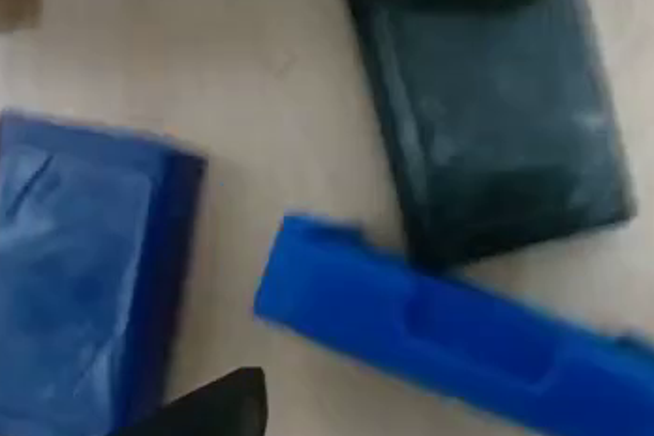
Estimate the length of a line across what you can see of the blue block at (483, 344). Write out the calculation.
Actual span ≈ 1.5 cm
Edges: (462, 398), (501, 298)
Apparent span = sqrt((501 - 462)^2 + (398 - 298)^2) = 107 px
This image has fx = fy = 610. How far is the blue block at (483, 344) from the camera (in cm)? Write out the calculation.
Depth = focal length * actual span / apparent span = 610 * 1.5 / 107 = 8.6 cm
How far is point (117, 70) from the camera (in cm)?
12.3
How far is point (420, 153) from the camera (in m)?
0.10
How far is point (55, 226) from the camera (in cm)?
10.7
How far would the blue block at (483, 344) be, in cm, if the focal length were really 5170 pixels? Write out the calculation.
Depth = focal length * actual span / apparent span = 5170 * 1.5 / 107 = 72.5 cm
